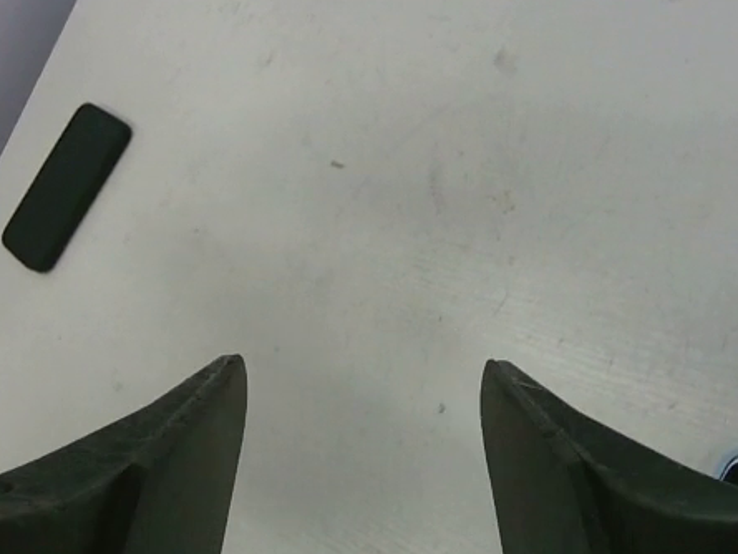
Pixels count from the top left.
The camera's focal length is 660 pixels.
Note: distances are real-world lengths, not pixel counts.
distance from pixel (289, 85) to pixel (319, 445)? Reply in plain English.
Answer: I get 10.5 inches.
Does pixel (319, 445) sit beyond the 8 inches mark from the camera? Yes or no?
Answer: yes
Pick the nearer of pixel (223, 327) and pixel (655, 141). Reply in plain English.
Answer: Pixel (655, 141) is closer.
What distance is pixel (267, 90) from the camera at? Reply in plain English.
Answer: Approximately 19.8 inches.
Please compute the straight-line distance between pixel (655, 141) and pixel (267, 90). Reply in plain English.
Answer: It's about 11.2 inches.
